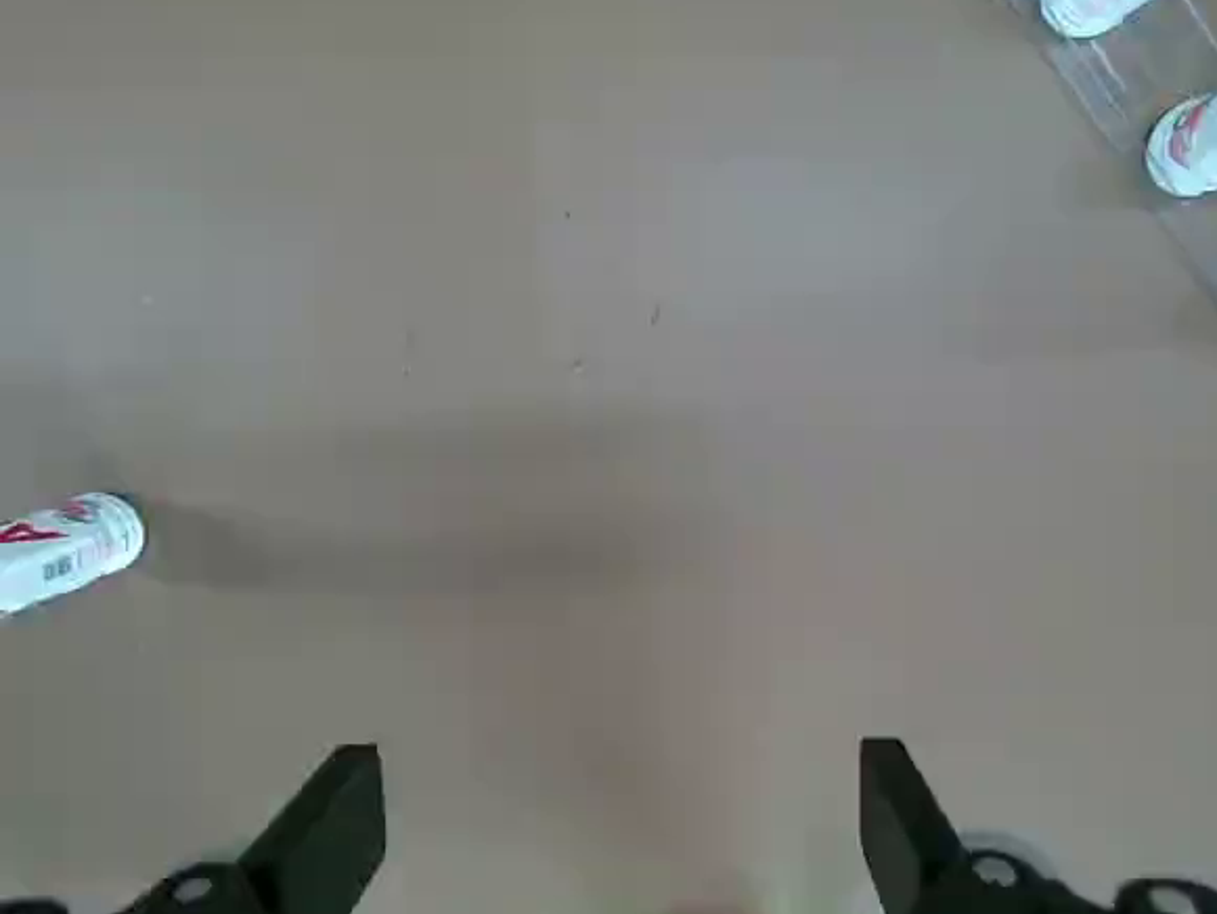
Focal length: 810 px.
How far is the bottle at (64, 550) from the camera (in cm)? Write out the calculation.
True size: about 6.0 cm
Endpoints: (49, 511), (78, 587)
Size in pixels = sqrt((78 - 49)^2 + (587 - 511)^2) = 81 px
Depth = focal length * true size / size in pixels = 810 * 6.0 / 81 = 60.0 cm
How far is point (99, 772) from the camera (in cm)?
70.7
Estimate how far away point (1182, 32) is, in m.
0.57
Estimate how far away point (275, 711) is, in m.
0.69
